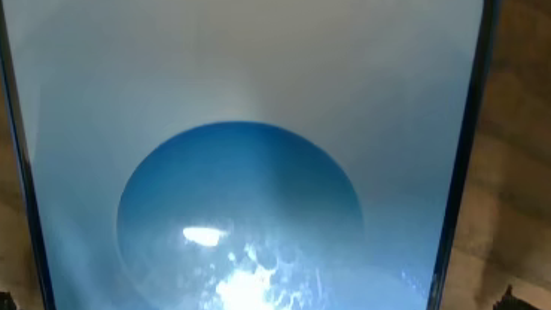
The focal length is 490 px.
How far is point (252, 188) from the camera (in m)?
0.082
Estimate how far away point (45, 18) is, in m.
0.071
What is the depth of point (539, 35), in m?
0.082
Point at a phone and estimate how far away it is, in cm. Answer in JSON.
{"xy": [246, 69], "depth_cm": 7.4}
